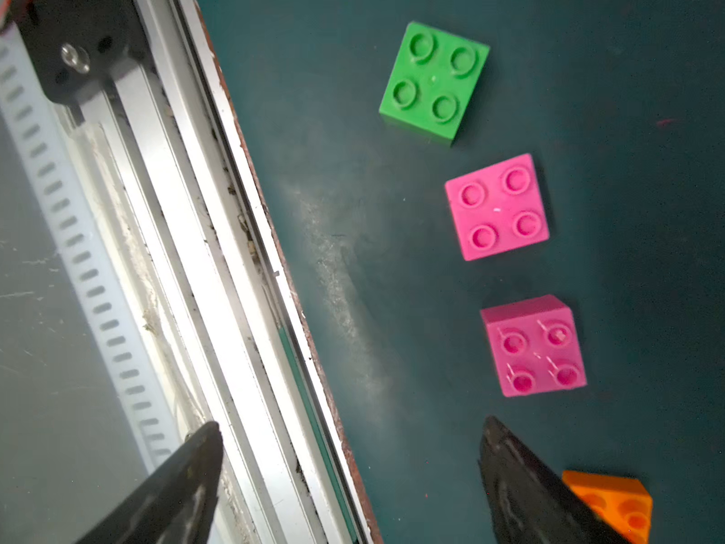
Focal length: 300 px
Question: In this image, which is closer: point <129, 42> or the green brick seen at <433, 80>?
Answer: green brick seen at <433, 80>

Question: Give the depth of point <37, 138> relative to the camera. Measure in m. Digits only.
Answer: 0.174

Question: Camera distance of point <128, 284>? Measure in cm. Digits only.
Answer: 18.0

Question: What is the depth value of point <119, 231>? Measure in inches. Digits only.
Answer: 6.9

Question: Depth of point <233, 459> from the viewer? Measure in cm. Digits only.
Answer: 18.9

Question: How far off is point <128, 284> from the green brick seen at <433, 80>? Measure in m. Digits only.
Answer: 0.201

